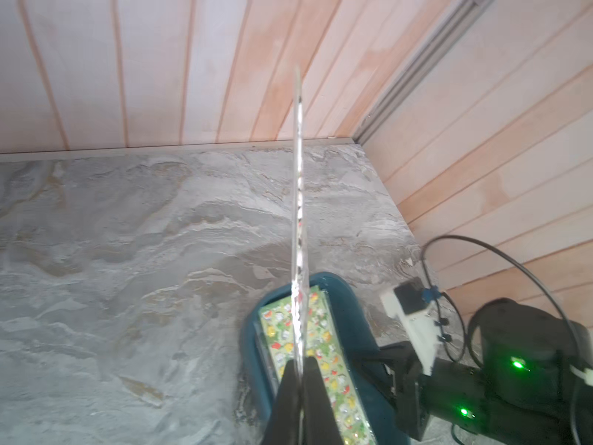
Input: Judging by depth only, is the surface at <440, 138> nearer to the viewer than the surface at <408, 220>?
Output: yes
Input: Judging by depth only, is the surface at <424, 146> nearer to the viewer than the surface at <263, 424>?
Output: no
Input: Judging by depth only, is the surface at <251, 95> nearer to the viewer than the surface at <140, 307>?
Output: no
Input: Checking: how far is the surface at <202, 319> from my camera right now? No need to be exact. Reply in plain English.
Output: From where the picture was taken, the surface at <202, 319> is about 0.31 m away.
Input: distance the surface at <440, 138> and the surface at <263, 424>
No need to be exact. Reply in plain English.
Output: The straight-line distance between the surface at <440, 138> and the surface at <263, 424> is 0.60 m.
